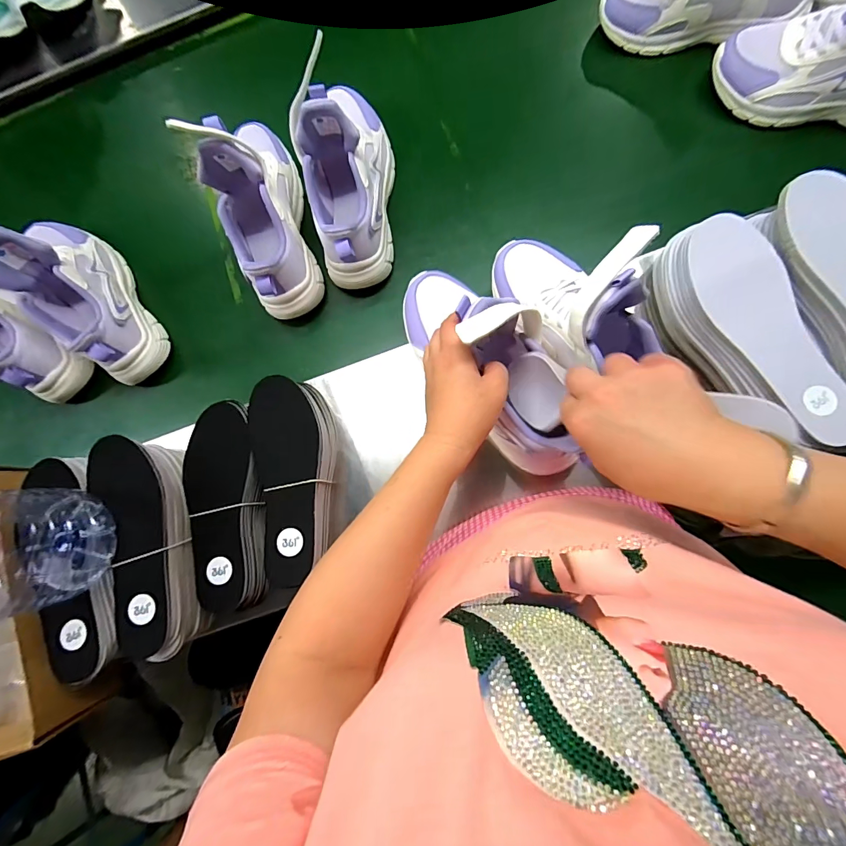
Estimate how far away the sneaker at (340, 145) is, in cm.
47.0
